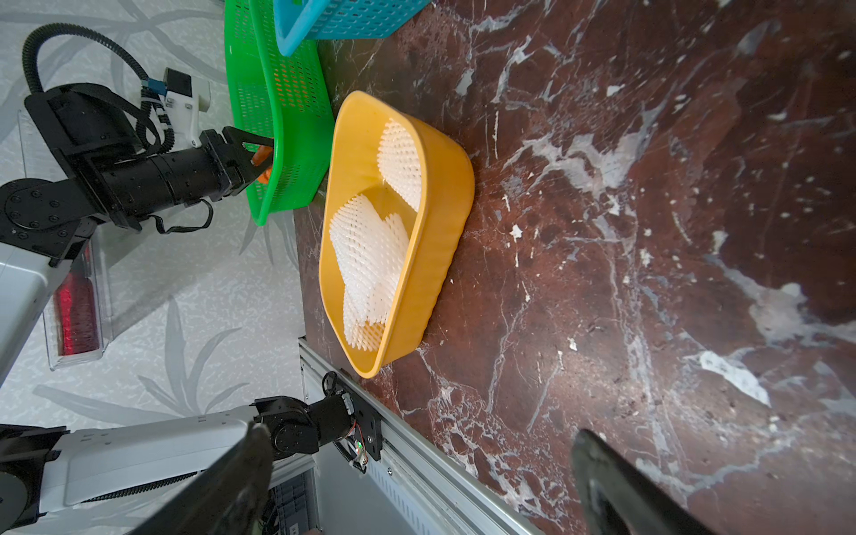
> Where would you grab the green perforated plastic basket seen at (277, 90), its left or right side, to pull it in toward the middle of the image?
Options: left | right
right
> With columns numbered from the right edge, is the column shift that would bring the green perforated plastic basket seen at (277, 90) to the centre negative or positive?
Options: positive | negative
negative
